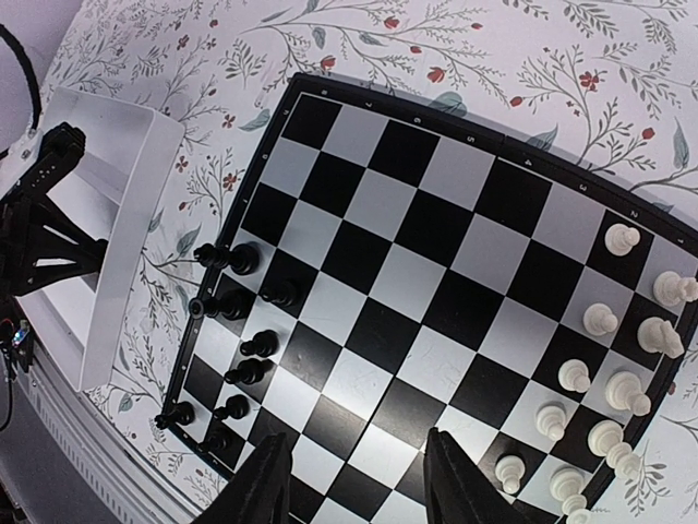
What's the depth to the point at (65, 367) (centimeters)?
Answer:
The point at (65, 367) sits about 28.5 centimeters away.
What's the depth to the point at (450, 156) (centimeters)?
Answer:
The point at (450, 156) sits about 18.7 centimeters away.
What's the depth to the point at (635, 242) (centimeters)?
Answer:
The point at (635, 242) sits about 13.3 centimeters away.
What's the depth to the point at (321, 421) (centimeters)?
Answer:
The point at (321, 421) sits about 20.3 centimeters away.
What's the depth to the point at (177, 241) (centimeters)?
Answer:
The point at (177, 241) sits about 27.2 centimeters away.
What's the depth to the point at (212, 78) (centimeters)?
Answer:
The point at (212, 78) sits about 27.3 centimeters away.
